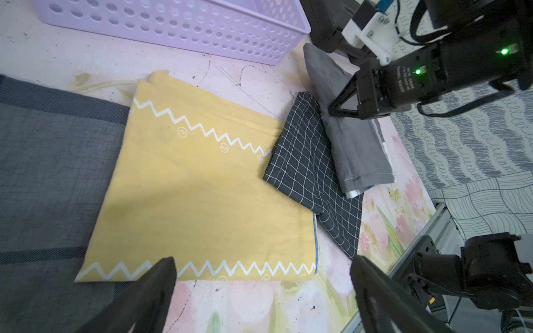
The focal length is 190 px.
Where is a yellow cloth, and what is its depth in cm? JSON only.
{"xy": [201, 187], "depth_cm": 20.3}
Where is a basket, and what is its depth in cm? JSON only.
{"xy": [173, 32], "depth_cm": 23.6}
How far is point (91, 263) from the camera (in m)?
0.140
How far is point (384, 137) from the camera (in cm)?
49.9
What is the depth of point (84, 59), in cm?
20.0
